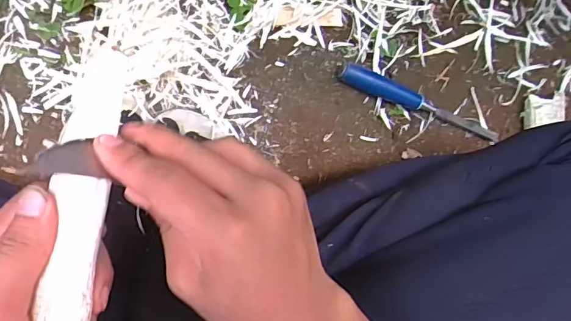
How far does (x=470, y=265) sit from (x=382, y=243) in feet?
0.212

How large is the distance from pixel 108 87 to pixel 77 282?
1.067 feet

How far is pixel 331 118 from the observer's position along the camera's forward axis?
1.794 ft

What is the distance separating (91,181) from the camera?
0.224 metres

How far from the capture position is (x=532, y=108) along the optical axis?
59.0 cm

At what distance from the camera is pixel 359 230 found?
0.372 m

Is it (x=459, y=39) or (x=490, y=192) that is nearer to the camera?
(x=490, y=192)

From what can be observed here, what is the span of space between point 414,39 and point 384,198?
0.948 feet

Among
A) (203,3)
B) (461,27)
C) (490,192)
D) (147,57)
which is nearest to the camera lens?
(490,192)

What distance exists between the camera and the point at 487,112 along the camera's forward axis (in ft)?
1.960

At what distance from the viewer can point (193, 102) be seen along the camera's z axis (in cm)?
52.8

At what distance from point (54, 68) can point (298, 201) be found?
0.385 meters

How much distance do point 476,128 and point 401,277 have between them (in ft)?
1.018

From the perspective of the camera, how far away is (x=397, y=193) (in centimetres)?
36.6

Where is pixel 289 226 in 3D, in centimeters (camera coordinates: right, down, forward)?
(0.2, 3.2, 22.5)

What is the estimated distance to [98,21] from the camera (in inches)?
19.48

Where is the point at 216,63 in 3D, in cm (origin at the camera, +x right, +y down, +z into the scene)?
(-8.1, -11.4, 54.2)

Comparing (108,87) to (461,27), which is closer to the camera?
(108,87)

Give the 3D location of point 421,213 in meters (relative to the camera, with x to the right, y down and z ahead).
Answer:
(0.102, 0.039, 0.344)

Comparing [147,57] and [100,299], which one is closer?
[100,299]

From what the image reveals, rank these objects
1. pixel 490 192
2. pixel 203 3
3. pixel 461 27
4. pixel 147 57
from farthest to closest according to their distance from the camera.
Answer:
pixel 461 27 → pixel 203 3 → pixel 147 57 → pixel 490 192

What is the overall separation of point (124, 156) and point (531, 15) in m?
0.598

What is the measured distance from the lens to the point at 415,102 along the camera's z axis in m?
0.552
